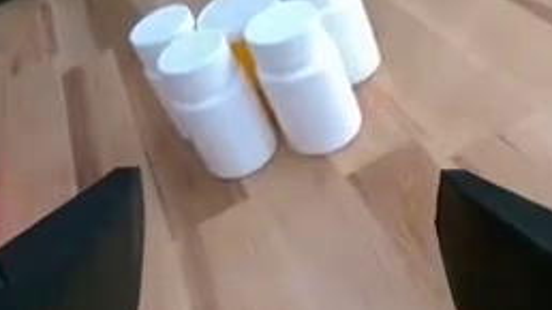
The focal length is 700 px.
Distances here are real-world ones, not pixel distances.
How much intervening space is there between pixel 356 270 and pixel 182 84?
0.375ft

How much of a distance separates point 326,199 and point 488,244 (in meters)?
0.238

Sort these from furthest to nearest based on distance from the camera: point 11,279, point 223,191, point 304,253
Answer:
point 223,191
point 304,253
point 11,279

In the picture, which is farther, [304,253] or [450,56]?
[450,56]

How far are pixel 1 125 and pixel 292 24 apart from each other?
281 millimetres

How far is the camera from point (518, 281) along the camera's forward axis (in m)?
0.084

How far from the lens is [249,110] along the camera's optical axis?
0.339m

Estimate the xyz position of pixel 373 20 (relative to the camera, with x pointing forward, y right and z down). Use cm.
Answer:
(42.3, 5.9, -8.3)

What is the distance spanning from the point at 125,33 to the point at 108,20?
4.0cm

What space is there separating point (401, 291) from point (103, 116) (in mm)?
251

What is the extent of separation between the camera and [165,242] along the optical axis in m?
0.344

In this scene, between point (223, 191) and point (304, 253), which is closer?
point (304, 253)

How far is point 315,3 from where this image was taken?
34.9cm

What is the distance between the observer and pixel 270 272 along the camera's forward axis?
30.8 centimetres

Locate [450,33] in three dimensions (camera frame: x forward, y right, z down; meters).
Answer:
(0.387, 0.096, -0.068)

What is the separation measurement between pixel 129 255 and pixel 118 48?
1.473 ft

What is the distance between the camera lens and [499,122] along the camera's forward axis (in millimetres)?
325

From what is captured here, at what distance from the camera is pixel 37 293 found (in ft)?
0.222

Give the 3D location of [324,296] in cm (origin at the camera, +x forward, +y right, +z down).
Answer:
(29.0, 1.9, 5.6)

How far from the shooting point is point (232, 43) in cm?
33.8

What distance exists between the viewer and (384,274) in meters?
0.287

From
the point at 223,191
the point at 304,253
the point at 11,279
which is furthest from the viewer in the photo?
the point at 223,191
